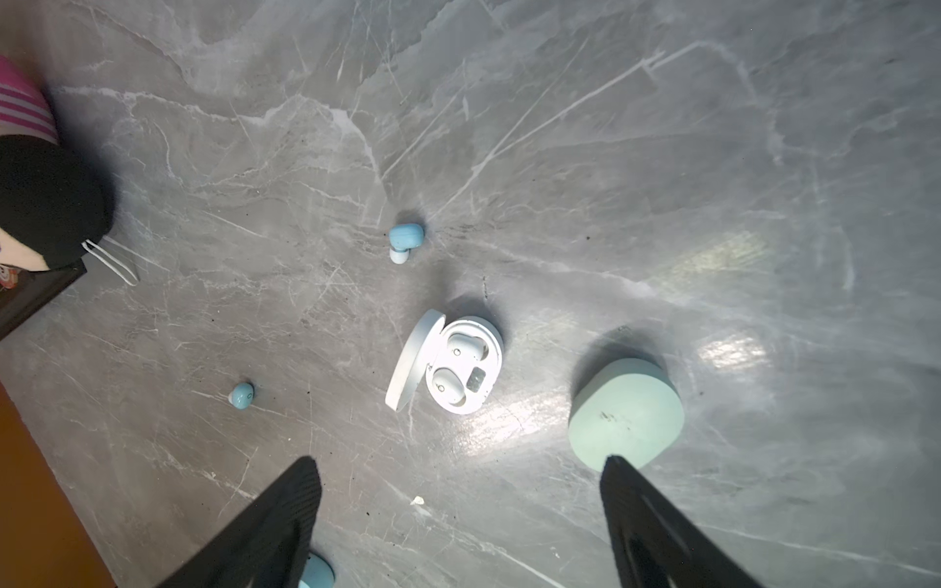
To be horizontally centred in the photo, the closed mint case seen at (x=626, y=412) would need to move left.
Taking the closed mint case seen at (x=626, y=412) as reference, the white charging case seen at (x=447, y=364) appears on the left side in the photo.
